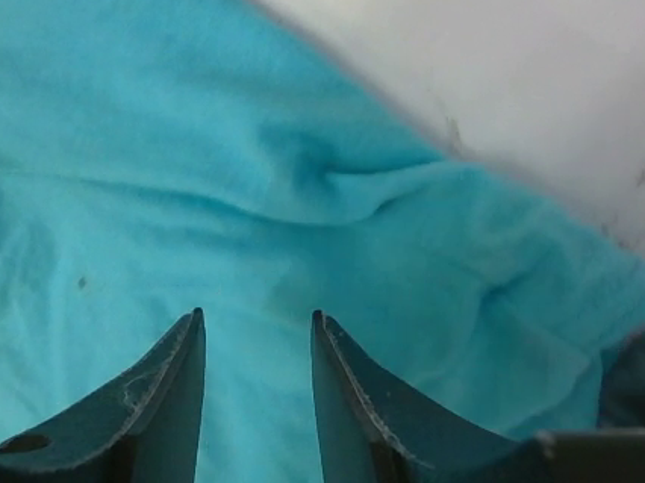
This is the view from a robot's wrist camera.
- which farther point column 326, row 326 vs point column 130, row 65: Point column 130, row 65.
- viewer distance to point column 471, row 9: 16 cm.
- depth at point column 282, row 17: 17 cm.
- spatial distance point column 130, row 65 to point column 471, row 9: 10 cm.
